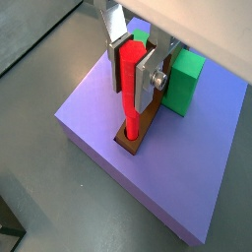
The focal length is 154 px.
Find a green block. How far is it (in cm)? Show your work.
Position in the image: (183, 80)
Edges: (170, 78), (195, 86)
Span in the image = sqrt((195 - 170)^2 + (86 - 78)^2) = 26 px
True span: about 3.0 cm
Distance = focal length * true span / span in the image = 154 * 3.0 / 26 = 17.8 cm
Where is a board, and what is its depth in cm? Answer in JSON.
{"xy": [193, 182], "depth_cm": 17.9}
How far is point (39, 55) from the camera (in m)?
0.384
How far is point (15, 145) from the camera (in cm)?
28.1
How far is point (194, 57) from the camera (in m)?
0.186
